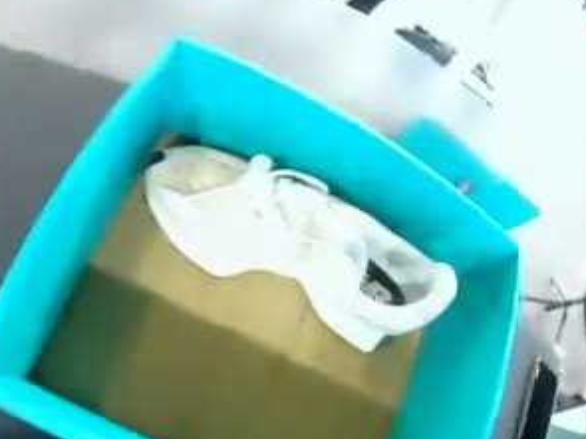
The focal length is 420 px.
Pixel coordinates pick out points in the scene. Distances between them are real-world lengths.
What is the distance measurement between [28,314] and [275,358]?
226mm

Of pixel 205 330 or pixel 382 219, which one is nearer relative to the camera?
pixel 205 330

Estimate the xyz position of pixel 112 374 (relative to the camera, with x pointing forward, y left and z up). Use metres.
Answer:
(0.317, 0.155, -0.131)

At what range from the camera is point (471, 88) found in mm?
981

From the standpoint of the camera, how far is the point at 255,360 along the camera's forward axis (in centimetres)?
36.9

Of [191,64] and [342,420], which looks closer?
[191,64]

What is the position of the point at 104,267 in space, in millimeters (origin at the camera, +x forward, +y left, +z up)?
(351, 170, -39)

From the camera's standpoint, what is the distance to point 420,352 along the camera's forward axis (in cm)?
43.9

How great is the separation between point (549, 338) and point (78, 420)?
2.10 m

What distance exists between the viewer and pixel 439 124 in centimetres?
88.8

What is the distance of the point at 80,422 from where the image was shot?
0.23m

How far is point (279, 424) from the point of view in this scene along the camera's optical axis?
0.35 metres

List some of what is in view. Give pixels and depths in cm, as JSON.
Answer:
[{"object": "shoebox", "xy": [130, 422], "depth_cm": 30.6}, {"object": "shoe", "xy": [298, 241], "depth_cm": 32.2}]

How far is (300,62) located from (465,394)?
0.60 meters

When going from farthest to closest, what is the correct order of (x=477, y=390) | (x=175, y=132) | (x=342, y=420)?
(x=175, y=132) → (x=342, y=420) → (x=477, y=390)

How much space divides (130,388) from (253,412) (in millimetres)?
115

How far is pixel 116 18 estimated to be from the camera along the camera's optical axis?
0.49m

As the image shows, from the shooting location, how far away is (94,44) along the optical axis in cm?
45.7
